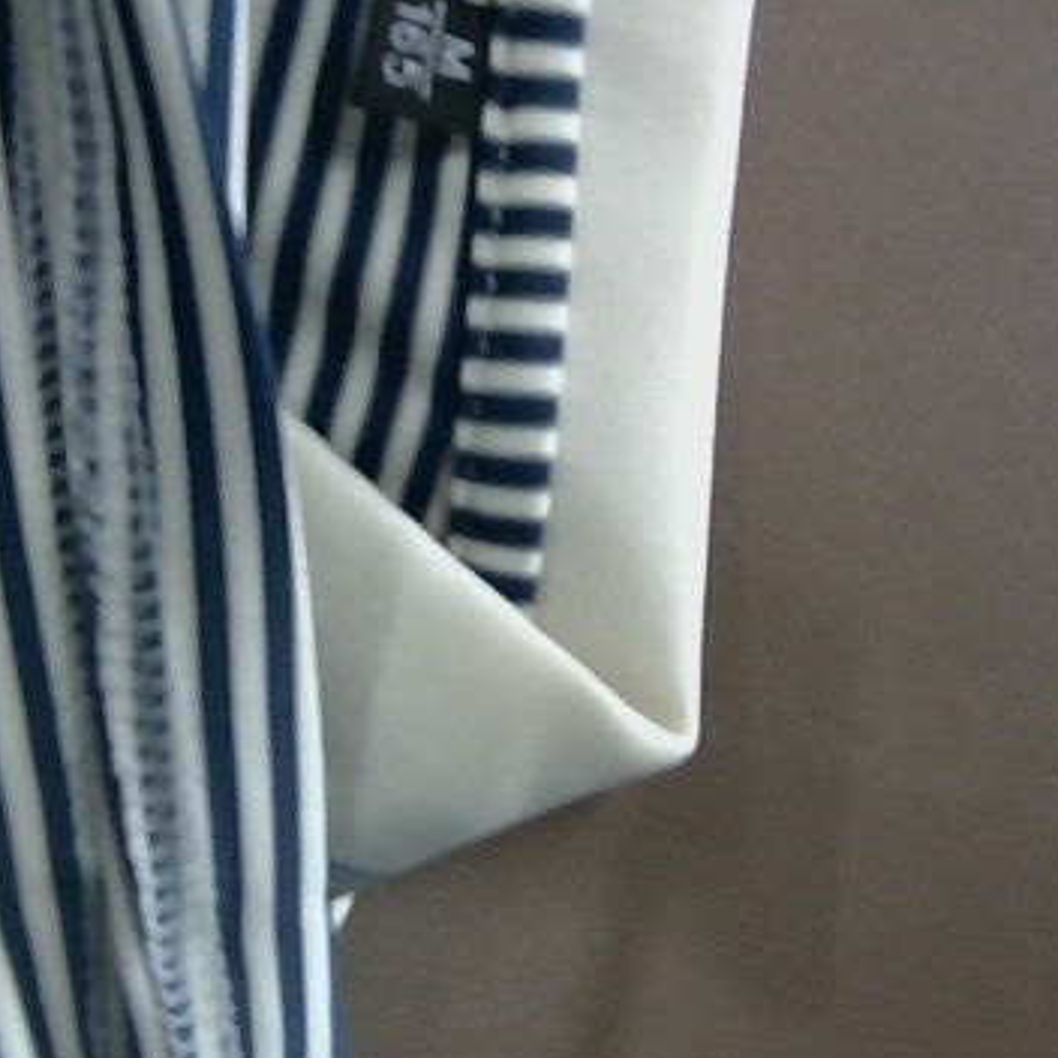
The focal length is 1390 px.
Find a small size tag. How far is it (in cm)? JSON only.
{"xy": [422, 61], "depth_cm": 14.5}
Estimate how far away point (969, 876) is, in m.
0.180
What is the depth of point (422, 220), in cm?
14.9
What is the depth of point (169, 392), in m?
0.133
